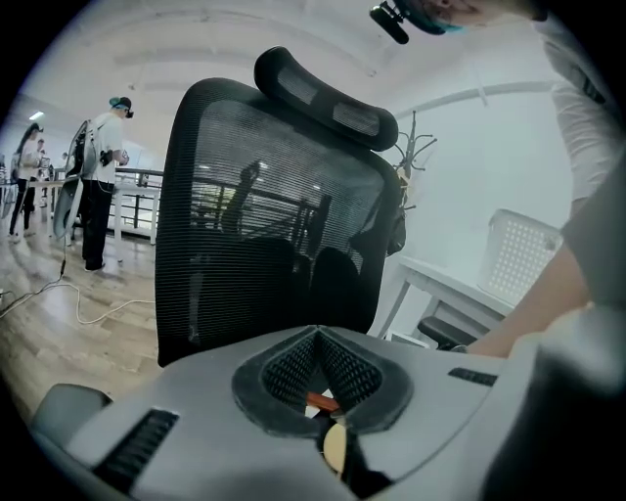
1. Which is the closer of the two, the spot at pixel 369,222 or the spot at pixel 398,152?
spot at pixel 369,222
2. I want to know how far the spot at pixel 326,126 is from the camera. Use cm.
25.8
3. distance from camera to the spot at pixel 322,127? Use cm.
25.5
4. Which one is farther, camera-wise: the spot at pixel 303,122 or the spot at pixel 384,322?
spot at pixel 384,322
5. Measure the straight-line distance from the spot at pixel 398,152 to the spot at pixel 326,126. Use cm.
131.9
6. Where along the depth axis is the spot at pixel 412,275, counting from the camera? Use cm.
45.6
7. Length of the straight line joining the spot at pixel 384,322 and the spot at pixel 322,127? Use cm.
64.5
